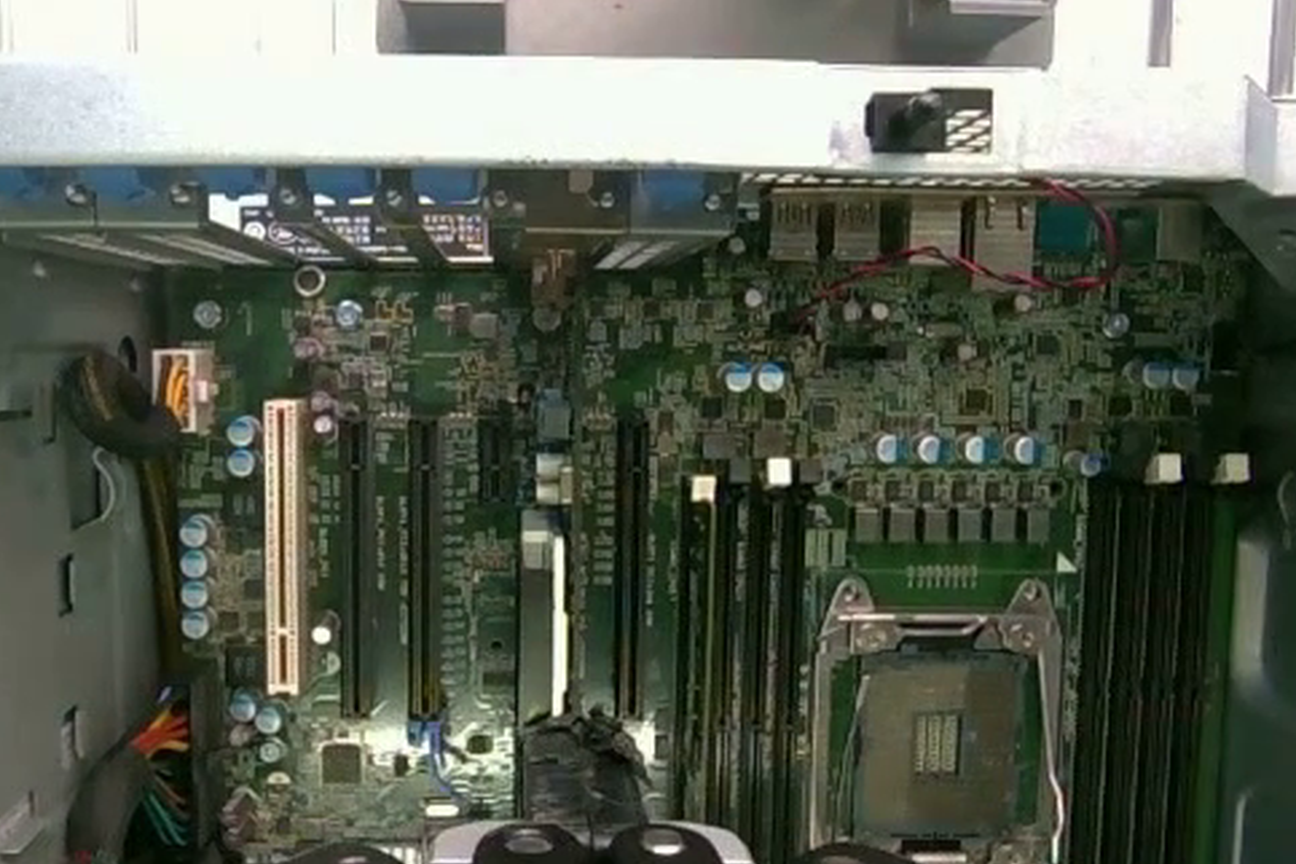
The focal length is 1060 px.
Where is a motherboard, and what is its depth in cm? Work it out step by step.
Location: (725, 521)
Opposite edges: (184, 517), (1125, 563)
Size in pixels = sqrt((1125 - 184)**2 + (563 - 517)**2) = 942 px
Physical size ~ 28.3 cm
Distance from the camera = focal length * physical size / size in pixels = 1060 * 28.3 / 942 = 31.8 cm
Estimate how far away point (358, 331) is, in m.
0.312
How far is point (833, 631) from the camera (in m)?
0.319
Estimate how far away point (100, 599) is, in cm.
27.8
